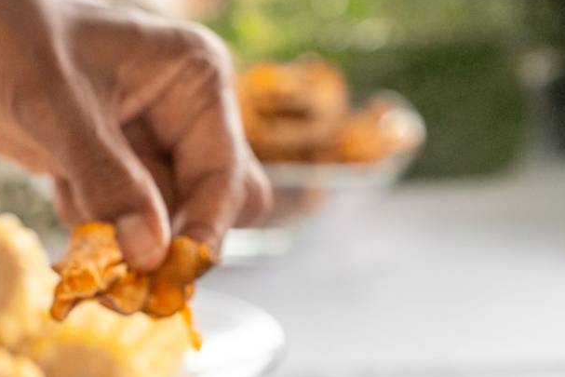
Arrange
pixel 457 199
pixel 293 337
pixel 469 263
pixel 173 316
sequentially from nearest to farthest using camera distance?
1. pixel 173 316
2. pixel 293 337
3. pixel 469 263
4. pixel 457 199

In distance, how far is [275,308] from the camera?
1225 millimetres

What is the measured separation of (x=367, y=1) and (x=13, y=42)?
1396 millimetres

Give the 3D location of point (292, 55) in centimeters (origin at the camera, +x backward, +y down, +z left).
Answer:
(-200, -21, -1)

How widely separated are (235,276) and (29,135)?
67 centimetres

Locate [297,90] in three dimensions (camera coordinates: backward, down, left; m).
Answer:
(-1.55, -0.12, -0.02)

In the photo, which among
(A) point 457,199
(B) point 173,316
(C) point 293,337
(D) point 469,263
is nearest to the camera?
(B) point 173,316

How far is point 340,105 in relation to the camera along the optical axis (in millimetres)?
1637

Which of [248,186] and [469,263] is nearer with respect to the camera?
[248,186]

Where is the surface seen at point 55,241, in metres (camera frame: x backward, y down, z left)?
(-1.38, 0.06, 0.25)

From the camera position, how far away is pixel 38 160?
0.78 metres

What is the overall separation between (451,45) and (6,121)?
4.31 feet

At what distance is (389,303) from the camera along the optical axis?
4.10 feet

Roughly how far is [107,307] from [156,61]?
0.55 feet

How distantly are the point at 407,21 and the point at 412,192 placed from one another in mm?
338

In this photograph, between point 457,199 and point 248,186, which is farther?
point 457,199

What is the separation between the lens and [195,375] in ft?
2.70

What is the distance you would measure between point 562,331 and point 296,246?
37 centimetres

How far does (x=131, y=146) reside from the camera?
78 centimetres

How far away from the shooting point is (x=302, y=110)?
1.52 metres

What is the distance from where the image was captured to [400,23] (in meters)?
2.04

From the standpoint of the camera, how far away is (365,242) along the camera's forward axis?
1524 mm

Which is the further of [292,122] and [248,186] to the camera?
[292,122]
